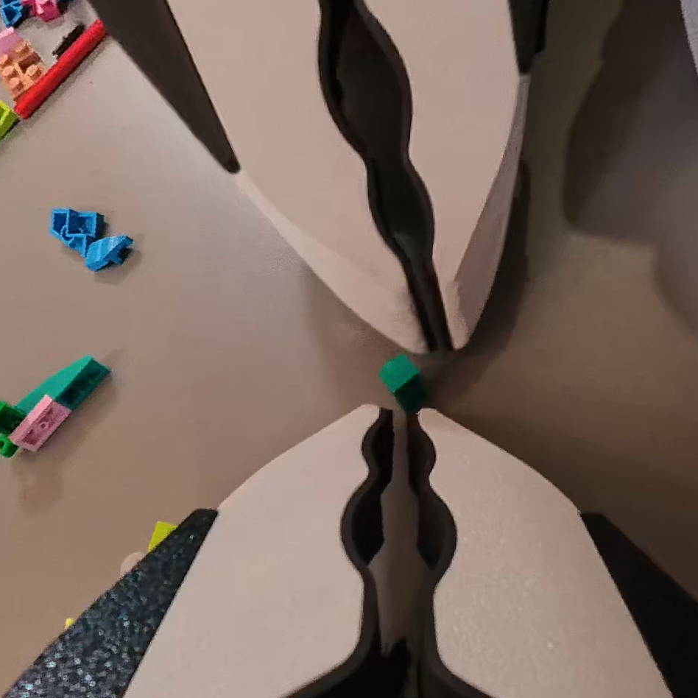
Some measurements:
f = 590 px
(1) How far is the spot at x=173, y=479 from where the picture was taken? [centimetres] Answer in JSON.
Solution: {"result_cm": 16.0}
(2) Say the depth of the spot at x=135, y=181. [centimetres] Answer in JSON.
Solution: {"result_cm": 21.7}
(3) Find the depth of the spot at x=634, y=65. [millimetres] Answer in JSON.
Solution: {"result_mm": 176}
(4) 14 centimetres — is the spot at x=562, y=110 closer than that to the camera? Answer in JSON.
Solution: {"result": false}
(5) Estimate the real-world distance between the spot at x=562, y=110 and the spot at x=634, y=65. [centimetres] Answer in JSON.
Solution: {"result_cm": 2.3}
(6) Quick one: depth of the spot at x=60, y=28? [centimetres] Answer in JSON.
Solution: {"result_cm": 26.6}
